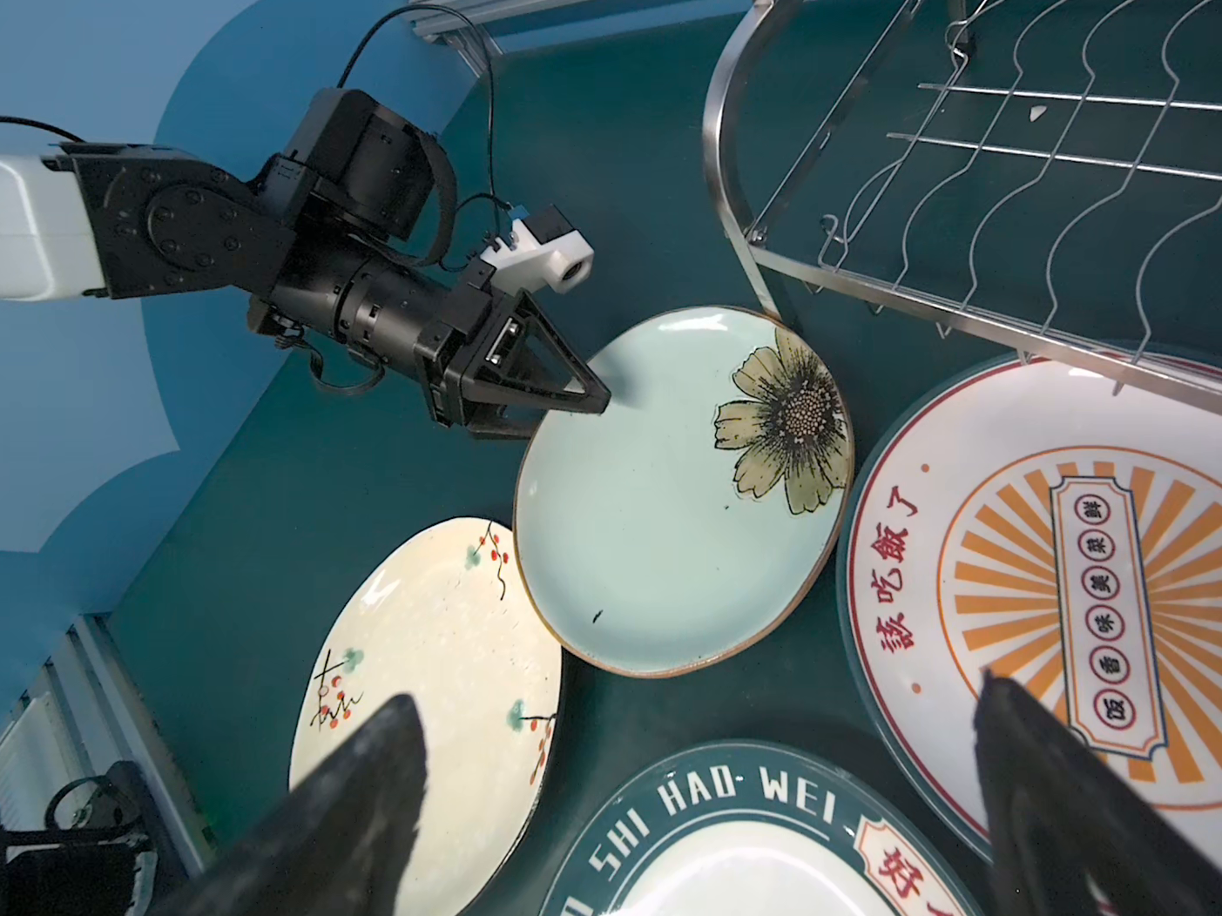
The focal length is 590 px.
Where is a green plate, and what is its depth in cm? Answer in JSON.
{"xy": [658, 529], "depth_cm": 32.9}
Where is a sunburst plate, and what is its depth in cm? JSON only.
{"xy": [1154, 612], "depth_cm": 22.2}
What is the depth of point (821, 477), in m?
0.29
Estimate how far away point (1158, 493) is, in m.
0.24
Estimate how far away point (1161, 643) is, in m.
0.22
